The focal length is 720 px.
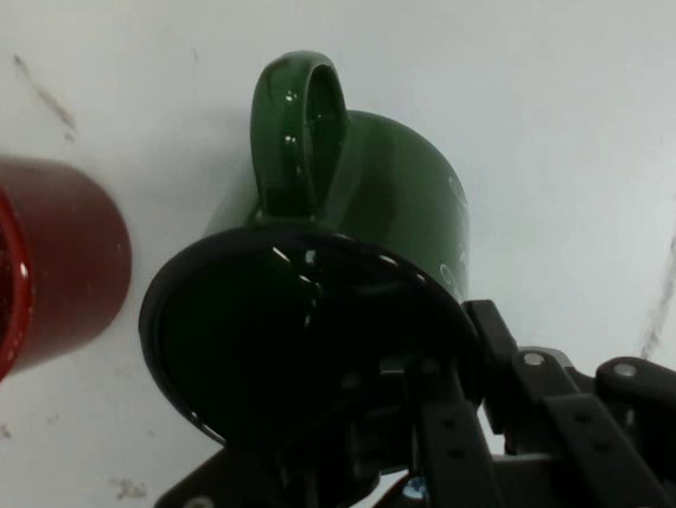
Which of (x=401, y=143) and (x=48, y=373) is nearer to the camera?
(x=401, y=143)

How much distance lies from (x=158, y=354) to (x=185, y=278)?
0.030 metres

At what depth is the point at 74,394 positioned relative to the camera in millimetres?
314

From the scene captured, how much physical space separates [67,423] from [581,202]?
0.237 m

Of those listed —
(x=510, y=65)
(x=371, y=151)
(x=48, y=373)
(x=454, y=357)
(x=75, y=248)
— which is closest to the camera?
(x=454, y=357)

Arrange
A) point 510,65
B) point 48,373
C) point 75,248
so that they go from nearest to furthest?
point 75,248 → point 510,65 → point 48,373

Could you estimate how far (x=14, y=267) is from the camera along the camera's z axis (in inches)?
8.61

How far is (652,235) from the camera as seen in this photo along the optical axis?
0.284 m

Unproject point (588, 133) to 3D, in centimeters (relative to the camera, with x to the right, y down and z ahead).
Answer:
(9.9, -4.7, 28.4)

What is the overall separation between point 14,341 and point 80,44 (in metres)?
0.141

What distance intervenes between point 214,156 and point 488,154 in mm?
112

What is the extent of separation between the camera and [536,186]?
28.8cm

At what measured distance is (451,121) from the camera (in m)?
0.289

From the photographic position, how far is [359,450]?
14.6cm

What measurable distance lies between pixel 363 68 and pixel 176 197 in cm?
9.4

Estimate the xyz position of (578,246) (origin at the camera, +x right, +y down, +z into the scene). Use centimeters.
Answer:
(9.6, -0.3, 28.8)

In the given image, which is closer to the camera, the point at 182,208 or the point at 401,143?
the point at 401,143

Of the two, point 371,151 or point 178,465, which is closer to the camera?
point 371,151

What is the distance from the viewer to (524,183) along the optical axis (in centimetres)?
28.8

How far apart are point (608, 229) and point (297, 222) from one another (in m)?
0.174

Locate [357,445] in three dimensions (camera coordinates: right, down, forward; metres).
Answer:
(0.004, 0.039, 0.146)

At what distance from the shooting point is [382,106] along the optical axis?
0.956ft

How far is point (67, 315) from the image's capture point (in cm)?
24.9
